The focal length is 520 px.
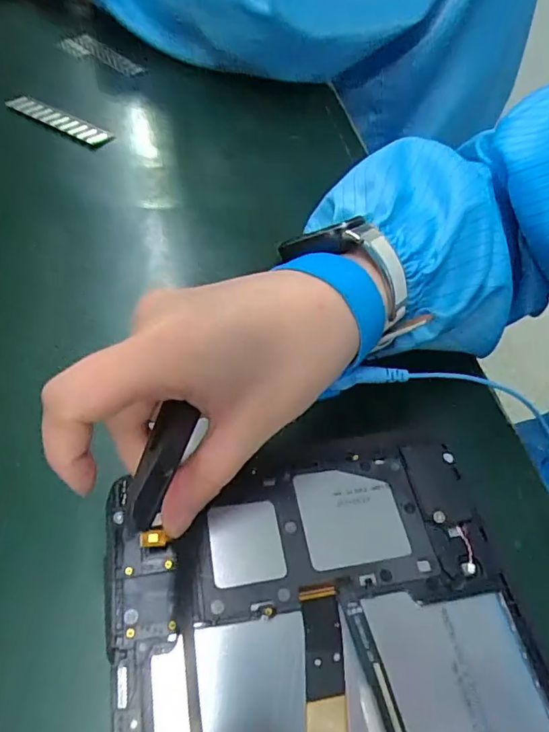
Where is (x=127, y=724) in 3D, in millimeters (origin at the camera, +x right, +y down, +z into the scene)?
(-47, 116, 169)

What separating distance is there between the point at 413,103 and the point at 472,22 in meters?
0.088

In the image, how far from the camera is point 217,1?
0.440m

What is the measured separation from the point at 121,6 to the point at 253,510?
1.727 ft

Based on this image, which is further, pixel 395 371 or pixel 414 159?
pixel 414 159

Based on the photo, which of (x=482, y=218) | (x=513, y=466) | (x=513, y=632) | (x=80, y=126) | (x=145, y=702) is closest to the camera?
(x=145, y=702)

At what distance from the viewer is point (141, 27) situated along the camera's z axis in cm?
51.4

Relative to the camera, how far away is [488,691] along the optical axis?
183 millimetres

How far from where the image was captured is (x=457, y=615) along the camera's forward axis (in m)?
0.197

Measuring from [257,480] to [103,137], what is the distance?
0.333 metres

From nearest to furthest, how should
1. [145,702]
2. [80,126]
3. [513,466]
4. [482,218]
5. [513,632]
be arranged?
[145,702]
[513,632]
[482,218]
[513,466]
[80,126]

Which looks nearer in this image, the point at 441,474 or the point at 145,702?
the point at 145,702

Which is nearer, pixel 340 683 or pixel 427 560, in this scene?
pixel 340 683

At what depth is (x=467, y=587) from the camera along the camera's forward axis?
0.203m

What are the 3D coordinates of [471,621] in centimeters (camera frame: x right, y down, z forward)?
(7.4, 9.6, 19.6)

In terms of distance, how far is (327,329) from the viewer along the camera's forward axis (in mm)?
192

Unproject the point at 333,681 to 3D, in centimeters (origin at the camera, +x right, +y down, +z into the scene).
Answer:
(2.0, 10.9, 18.1)

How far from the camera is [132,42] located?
53.0 cm

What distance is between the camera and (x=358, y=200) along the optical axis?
9.70 inches

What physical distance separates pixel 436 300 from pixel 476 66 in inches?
18.58

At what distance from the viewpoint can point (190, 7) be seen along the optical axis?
46.1 centimetres

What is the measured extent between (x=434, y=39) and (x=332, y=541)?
0.505 meters

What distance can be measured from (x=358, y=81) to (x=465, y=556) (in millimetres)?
470
